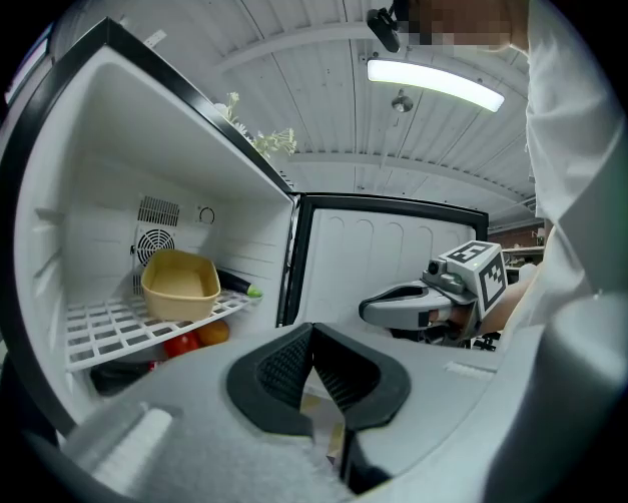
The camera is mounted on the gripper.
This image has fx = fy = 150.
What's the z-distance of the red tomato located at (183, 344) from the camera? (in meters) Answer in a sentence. In this image, the depth of the red tomato located at (183, 344) is roughly 0.232 meters.
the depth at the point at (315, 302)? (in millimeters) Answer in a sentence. The camera is separated from the point at (315, 302) by 323 millimeters.
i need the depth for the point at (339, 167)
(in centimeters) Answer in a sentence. The point at (339, 167) lies at roughly 283.7 centimeters from the camera.
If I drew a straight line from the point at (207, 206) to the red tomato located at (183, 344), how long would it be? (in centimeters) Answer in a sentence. The point at (207, 206) and the red tomato located at (183, 344) are 33.1 centimeters apart.
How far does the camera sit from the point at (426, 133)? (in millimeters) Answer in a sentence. The point at (426, 133) lies at roughly 1461 millimeters from the camera.
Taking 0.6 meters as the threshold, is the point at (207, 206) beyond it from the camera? no
